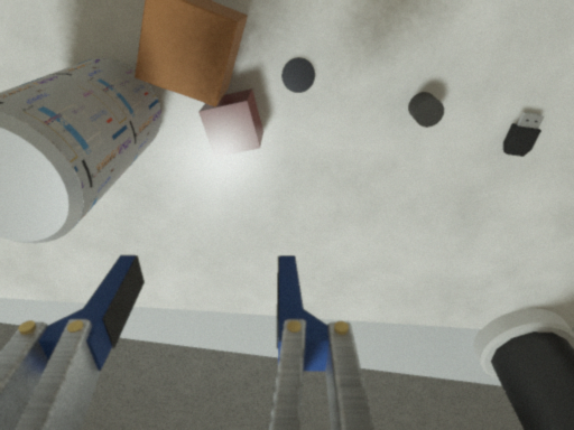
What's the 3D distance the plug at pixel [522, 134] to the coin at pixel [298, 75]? 16.1 centimeters
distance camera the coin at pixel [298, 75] 24.6 centimeters
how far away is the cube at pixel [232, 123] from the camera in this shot 23.5 centimeters
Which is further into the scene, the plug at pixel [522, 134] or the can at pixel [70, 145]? the plug
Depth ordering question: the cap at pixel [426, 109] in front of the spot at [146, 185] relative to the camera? yes
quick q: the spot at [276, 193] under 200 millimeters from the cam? no
